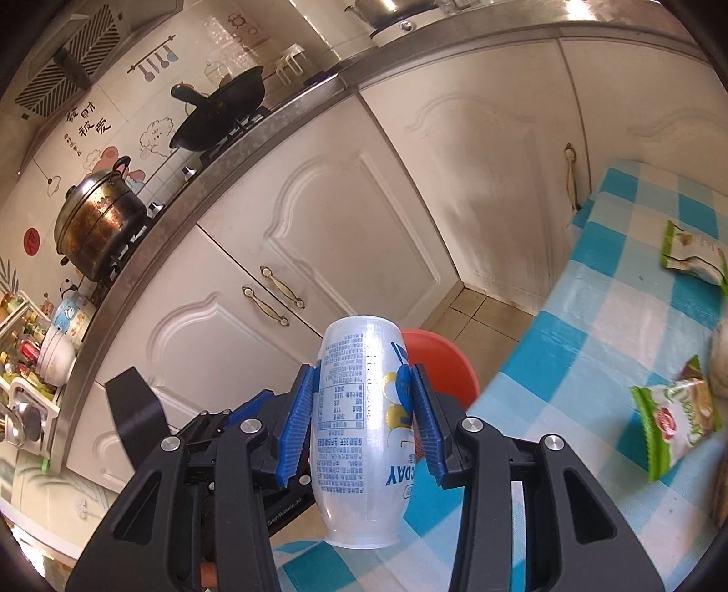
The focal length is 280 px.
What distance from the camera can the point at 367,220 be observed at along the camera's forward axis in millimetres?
605

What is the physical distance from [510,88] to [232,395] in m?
0.77

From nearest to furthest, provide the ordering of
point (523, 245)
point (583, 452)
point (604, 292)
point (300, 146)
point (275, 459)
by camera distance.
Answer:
point (275, 459), point (583, 452), point (604, 292), point (300, 146), point (523, 245)

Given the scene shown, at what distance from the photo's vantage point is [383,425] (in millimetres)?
93

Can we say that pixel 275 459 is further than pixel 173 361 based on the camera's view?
No

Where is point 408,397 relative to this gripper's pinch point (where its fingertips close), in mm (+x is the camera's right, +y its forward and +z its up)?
(16, -23, -1)

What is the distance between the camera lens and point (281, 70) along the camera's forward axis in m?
0.65

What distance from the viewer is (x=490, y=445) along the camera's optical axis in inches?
2.52

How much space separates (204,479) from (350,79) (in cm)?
59.9

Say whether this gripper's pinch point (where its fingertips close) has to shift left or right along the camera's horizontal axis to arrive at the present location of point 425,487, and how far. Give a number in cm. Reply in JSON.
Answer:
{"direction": "right", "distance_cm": 3.6}

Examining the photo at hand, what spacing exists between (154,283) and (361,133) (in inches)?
19.75

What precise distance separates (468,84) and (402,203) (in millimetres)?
357

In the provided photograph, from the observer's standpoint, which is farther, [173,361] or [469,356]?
[469,356]

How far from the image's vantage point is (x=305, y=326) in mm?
615

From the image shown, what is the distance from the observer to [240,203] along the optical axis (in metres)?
0.44

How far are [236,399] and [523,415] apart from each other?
1.996 ft

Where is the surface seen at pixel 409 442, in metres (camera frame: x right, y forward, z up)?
(0.016, 0.097, -0.054)

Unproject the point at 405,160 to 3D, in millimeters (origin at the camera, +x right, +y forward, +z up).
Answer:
(88, 571, 318)

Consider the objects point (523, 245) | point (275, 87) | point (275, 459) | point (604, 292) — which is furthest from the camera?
point (275, 87)

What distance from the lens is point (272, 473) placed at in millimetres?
62

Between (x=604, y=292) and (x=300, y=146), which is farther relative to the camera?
(x=300, y=146)

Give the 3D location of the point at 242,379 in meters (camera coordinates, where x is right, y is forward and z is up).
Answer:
(-0.277, 0.568, -0.172)

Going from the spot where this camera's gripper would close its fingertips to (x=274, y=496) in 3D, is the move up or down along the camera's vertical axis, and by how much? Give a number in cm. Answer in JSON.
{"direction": "down", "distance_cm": 7.2}

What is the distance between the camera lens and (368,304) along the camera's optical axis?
27.37 inches

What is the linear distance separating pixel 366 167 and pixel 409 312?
0.41 meters

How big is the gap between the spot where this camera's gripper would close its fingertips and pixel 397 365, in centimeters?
2.3

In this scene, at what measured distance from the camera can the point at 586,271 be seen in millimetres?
171
